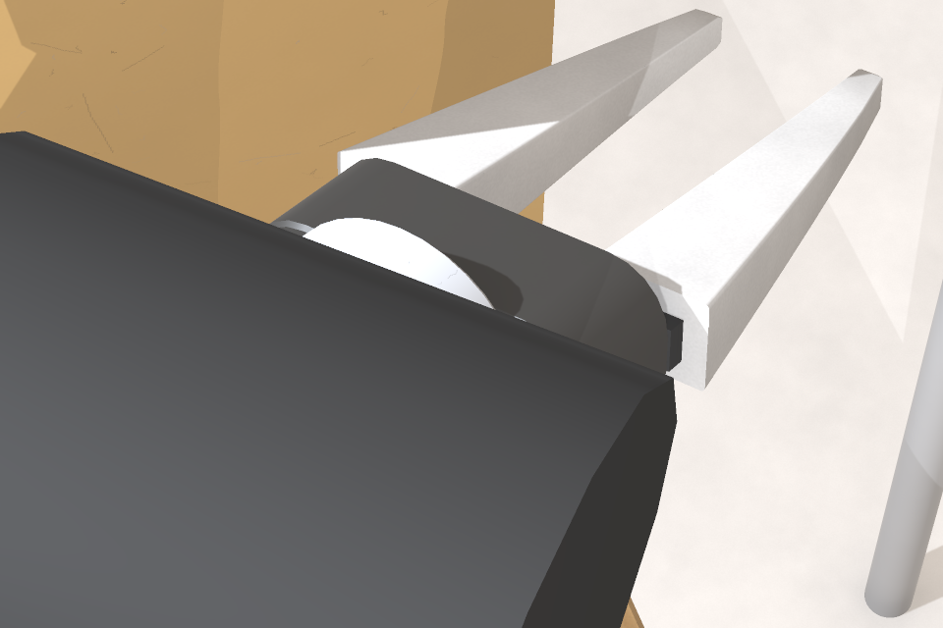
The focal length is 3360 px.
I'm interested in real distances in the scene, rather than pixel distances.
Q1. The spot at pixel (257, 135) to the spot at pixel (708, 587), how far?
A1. approx 110.7 cm

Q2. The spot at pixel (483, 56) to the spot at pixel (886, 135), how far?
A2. approx 125.6 cm

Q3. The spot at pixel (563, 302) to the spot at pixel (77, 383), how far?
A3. approx 28.6 cm

